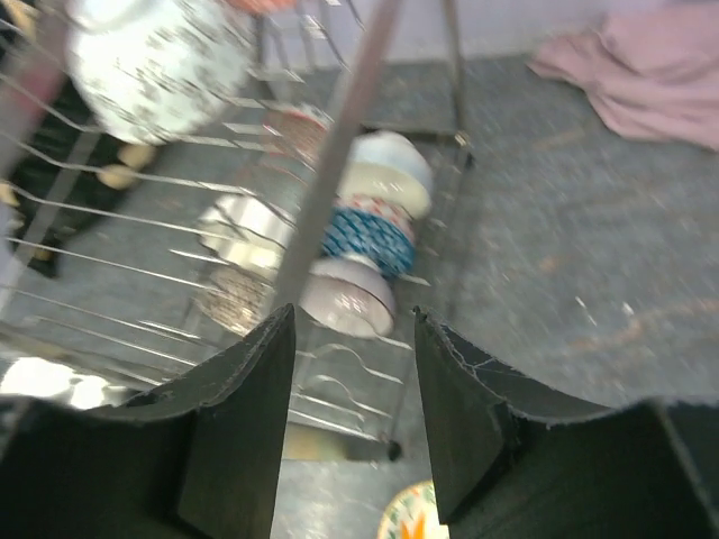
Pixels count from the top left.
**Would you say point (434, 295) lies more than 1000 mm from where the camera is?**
No.

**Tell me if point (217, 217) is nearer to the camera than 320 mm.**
No.

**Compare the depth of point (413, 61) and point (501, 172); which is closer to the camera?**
Point (501, 172).

